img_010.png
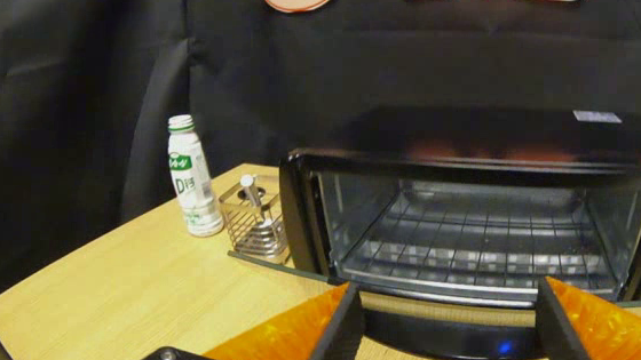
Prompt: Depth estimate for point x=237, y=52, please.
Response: The camera sees point x=237, y=52 at a depth of 84.4 cm.

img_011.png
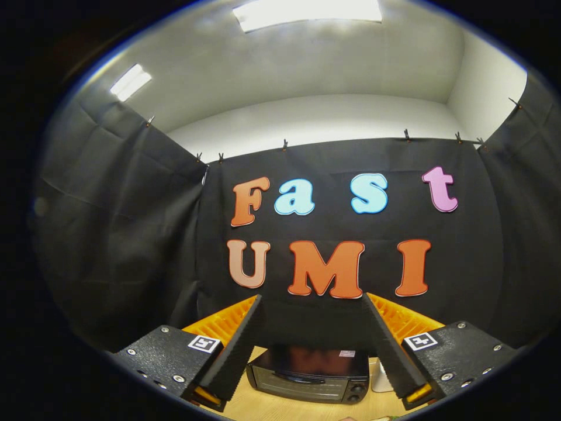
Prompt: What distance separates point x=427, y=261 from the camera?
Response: The range from the camera to point x=427, y=261 is 59.2 cm.

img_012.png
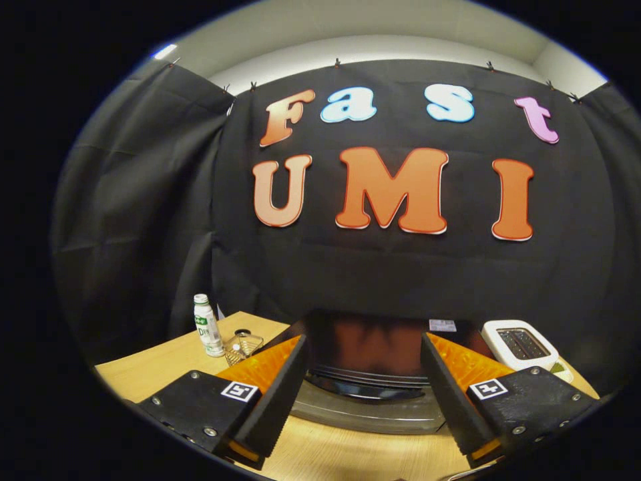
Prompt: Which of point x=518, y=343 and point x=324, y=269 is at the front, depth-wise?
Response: Measured from the camera, the closer of point x=518, y=343 and point x=324, y=269 is point x=518, y=343.

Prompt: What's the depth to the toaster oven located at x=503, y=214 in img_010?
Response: The toaster oven located at x=503, y=214 in img_010 sits 37.4 cm from the camera.

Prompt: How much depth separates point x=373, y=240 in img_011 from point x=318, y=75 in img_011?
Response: Point x=318, y=75 in img_011 is farther from the camera than point x=373, y=240 in img_011 by 86.7 cm.

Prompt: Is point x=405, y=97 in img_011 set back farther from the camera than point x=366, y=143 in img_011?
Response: Yes

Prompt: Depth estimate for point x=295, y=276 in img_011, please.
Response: The camera sees point x=295, y=276 in img_011 at a depth of 80.5 cm.

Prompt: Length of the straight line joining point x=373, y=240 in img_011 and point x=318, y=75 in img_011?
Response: The Euclidean distance from point x=373, y=240 in img_011 to point x=318, y=75 in img_011 measures 208.4 cm.

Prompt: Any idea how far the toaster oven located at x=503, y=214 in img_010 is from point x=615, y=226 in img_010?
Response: As the crow flies, the toaster oven located at x=503, y=214 in img_010 to point x=615, y=226 in img_010 is 14.6 cm.

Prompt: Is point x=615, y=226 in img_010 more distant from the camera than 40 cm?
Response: No

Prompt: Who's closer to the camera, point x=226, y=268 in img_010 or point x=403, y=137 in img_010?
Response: From the camera's viewpoint, the closer of point x=226, y=268 in img_010 and point x=403, y=137 in img_010 is point x=403, y=137 in img_010.

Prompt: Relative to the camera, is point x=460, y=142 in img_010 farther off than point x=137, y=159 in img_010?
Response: No

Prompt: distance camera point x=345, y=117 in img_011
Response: The distance from the camera to point x=345, y=117 in img_011 is 170.5 cm.

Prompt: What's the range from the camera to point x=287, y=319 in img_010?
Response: The depth of point x=287, y=319 in img_010 is 12.7 cm.

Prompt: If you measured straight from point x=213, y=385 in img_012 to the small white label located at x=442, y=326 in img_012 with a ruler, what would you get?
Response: Between point x=213, y=385 in img_012 and the small white label located at x=442, y=326 in img_012, the distance is 35.4 cm.

